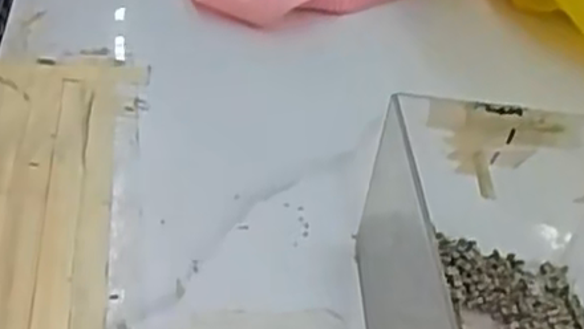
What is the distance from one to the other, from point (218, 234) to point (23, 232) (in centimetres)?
7.5

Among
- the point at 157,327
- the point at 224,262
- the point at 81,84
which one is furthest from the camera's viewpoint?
the point at 81,84

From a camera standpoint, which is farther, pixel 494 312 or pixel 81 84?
pixel 81 84

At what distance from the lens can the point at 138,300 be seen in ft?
0.972

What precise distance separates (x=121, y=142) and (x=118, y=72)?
5.5cm

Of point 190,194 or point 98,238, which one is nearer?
point 98,238

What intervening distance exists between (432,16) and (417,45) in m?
0.021

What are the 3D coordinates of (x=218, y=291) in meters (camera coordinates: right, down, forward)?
(-0.027, 0.046, 0.310)

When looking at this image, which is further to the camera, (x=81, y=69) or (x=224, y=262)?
(x=81, y=69)

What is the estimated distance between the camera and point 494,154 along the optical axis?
1.028ft

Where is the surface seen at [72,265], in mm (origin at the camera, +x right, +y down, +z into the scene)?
(-78, 36, 296)

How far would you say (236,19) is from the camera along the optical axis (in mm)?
460

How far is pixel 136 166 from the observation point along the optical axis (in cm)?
35.5

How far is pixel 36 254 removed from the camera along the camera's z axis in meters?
0.295

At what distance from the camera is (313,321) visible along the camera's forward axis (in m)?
0.305

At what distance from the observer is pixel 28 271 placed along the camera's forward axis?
28.8 centimetres

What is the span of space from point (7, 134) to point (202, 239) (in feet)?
0.319

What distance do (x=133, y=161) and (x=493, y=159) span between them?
0.147 m

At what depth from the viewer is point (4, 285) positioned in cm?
28.2

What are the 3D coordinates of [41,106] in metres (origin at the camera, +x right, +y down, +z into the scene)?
(-0.113, -0.026, 0.371)

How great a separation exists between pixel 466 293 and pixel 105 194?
0.142 m

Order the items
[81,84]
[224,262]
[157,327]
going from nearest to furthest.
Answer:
[157,327]
[224,262]
[81,84]

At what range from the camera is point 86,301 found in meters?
0.290
